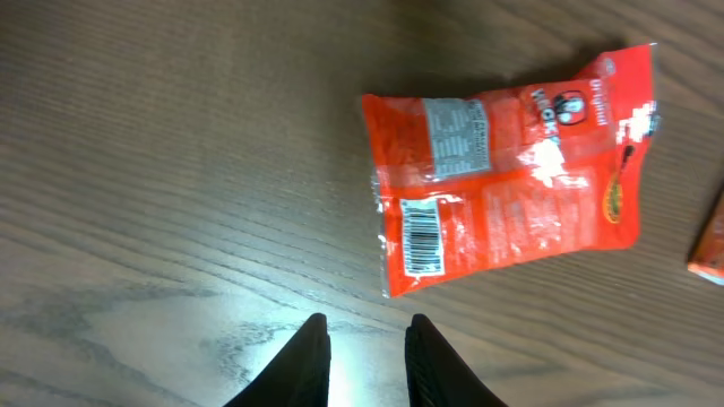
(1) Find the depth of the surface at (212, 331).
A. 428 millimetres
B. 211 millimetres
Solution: B
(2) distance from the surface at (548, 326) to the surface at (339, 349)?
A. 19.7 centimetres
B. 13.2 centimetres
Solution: B
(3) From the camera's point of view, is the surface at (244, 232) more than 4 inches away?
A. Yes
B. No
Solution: A
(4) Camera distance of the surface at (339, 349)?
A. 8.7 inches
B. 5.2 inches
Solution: A
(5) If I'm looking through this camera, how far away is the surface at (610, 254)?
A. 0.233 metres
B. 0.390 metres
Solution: A
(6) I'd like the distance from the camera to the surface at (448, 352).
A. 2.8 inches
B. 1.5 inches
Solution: A
